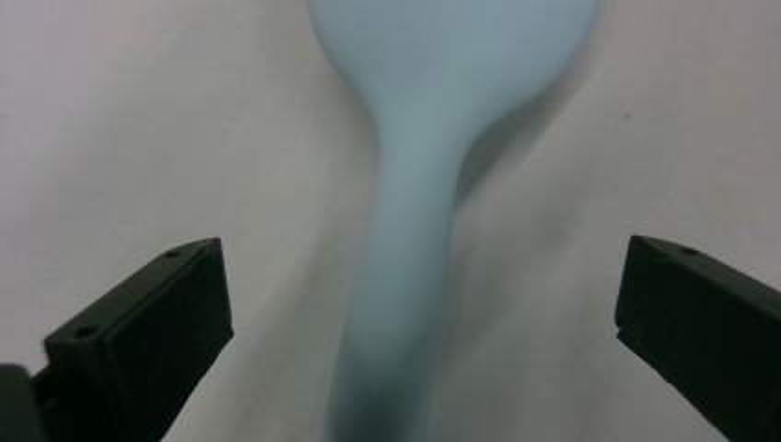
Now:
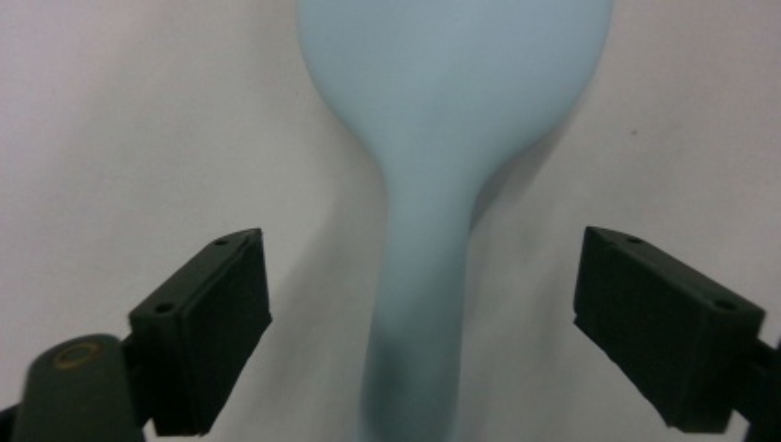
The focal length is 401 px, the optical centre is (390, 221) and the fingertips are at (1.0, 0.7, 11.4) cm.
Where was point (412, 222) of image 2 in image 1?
[400, 190]
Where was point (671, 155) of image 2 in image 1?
[664, 142]
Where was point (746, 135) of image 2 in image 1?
[740, 126]
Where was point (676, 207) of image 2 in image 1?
[670, 194]
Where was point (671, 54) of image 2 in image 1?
[666, 44]
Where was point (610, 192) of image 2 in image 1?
[604, 176]
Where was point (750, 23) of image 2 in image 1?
[745, 19]
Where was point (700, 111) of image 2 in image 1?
[694, 100]
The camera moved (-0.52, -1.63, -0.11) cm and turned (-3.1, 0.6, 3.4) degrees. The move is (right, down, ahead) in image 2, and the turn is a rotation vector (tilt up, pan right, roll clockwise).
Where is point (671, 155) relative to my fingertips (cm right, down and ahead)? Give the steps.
Same point in image 1: (664, 142)
Lens distortion: small
Corrected for the turn = (664, 142) rotated by (3.1, -0.6, -3.4) degrees = (656, 104)
Shift in y = 104 − 155 = -51 px
Pixels from centre = 104 − 221 = -117 px
Depth = (focal length × move down − pixels from centre × move ahead) ÷ shift = (401 × (-1.63) − (-117) × (-0.11)) ÷ (-51) = (-653.63 − 12.87) ÷ (-51) = -666.5 ÷ (-51) = 13.1 cm
Right of the camera = (x − centre x) × depth ÷ focal length = (671 − 390) × 13.1 ÷ 401 = 9.2 cm
Down from the camera = (y − centre y) × depth ÷ focal length = (155 − 221) × 13.1 ÷ 401 = -2.2 cm
Offset = (right, down, depth) − fingertips = (9.2, -2.2, 13.1) − (1.0, 0.7, 11.4) = (8.2, -2.9, 1.7) cm
Between the fingers? no
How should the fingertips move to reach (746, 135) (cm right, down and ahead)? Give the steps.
Same point in image 1: (740, 126)
Lens distortion: small
Corrected for the turn = (740, 126) rotated by (3.1, -0.6, -3.4) degrees = (731, 83)
Shift in y = 83 − 135 = -52 px
Pixels from centre = 83 − 221 = -138 px
Depth = (focal length × move down − pixels from centre × move ahead) ÷ shift = (401 × (-1.63) − (-138) × (-0.11)) ÷ (-52) = (-653.63 − 15.18) ÷ (-52) = -668.81 ÷ (-52) = 12.9 cm
Right of the camera ≈ 11.6 cm
Down from the camera ≈ -2.8 cm
Offset = (right, down, depth) − fingertips = (11.6, -2.8, 12.9) − (1.0, 0.7, 11.4) = (10.6, -3.5, 1.5) cm
Between the fingers? no
